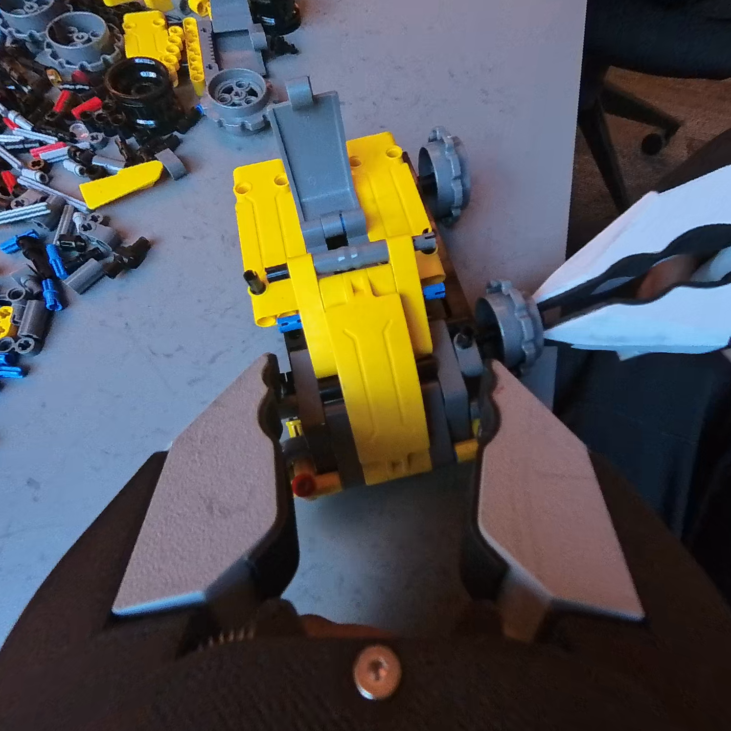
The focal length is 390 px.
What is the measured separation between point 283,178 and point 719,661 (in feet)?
0.608

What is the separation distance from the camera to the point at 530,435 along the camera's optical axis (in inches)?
3.60

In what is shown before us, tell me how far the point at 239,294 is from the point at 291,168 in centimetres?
6.1

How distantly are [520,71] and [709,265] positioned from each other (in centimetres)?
16.4

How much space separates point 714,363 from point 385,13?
1.030 ft

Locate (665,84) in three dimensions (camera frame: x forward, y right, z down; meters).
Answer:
(1.301, 0.966, -0.888)

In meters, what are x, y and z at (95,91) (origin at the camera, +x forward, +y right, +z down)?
(0.230, -0.143, -0.144)

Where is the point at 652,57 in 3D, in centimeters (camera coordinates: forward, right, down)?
(71.4, 50.3, -53.1)

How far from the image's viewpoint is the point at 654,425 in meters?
0.248

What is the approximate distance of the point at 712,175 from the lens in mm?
150

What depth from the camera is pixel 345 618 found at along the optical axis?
13.1cm

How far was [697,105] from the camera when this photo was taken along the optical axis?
50.11 inches

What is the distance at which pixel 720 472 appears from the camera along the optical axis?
215 mm

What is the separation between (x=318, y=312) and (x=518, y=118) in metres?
0.196

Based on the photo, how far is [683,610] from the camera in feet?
0.181

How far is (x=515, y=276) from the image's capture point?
0.627ft

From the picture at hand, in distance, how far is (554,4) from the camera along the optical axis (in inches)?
11.06

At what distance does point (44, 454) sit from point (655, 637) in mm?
194
